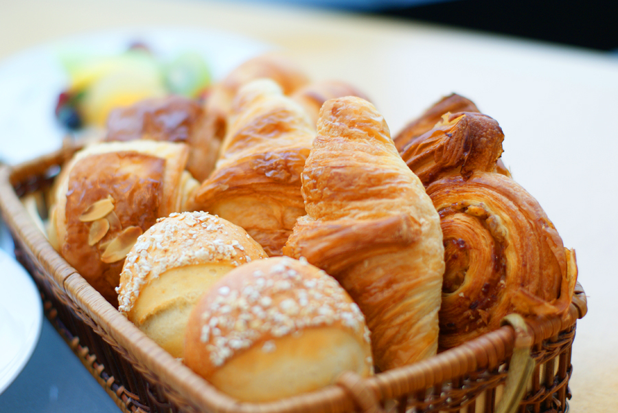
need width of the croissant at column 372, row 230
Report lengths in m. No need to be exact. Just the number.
0.06

